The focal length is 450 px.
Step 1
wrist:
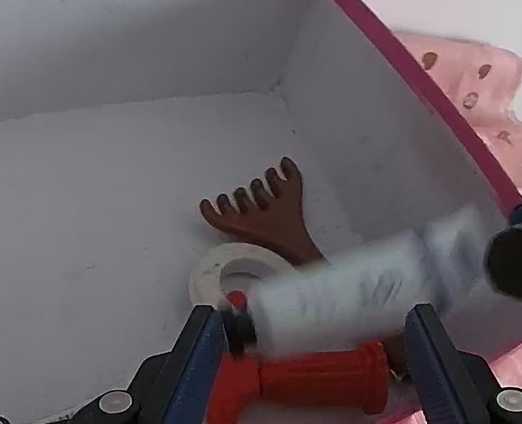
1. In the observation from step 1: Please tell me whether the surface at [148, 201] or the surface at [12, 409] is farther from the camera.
The surface at [148, 201]
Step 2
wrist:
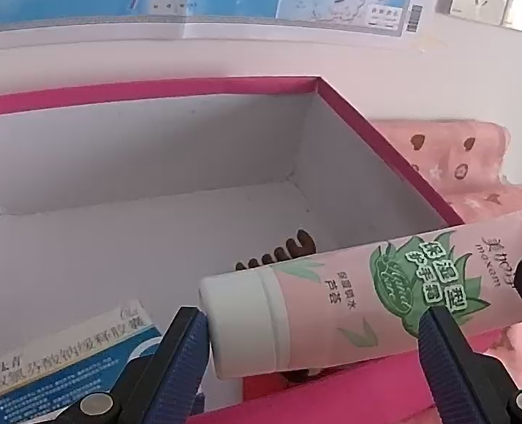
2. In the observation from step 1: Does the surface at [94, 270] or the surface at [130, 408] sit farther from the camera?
The surface at [94, 270]
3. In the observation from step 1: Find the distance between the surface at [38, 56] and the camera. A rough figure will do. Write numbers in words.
Twenty-three centimetres
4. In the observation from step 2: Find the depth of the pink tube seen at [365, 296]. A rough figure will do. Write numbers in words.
Thirteen centimetres
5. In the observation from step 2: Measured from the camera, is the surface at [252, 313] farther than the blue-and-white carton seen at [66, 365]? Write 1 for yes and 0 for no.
0
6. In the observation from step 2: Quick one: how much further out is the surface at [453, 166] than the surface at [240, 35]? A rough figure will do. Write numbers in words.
Fourteen centimetres
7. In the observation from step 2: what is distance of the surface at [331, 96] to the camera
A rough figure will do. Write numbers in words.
Thirty-three centimetres
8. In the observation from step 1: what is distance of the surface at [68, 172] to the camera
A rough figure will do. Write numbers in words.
Twenty-four centimetres
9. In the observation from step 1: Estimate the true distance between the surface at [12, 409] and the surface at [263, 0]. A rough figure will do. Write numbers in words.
Twenty-six centimetres
